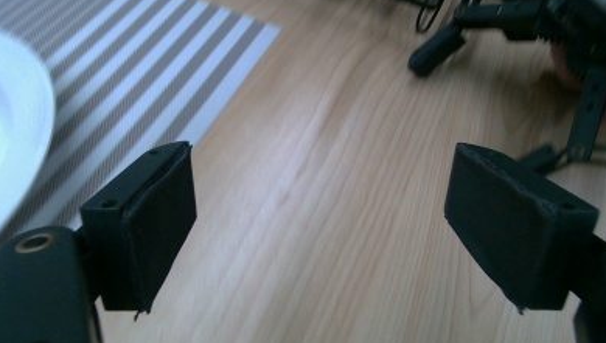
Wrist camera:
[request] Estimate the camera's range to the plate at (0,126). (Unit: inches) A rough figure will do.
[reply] 9 inches
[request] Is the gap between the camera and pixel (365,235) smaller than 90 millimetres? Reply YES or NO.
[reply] NO
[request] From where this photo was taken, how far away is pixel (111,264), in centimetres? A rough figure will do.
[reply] 7 centimetres
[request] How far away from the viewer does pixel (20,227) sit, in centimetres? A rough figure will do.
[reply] 20 centimetres
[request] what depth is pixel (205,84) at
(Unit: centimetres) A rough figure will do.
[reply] 25 centimetres
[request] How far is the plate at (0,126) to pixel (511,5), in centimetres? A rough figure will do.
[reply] 34 centimetres
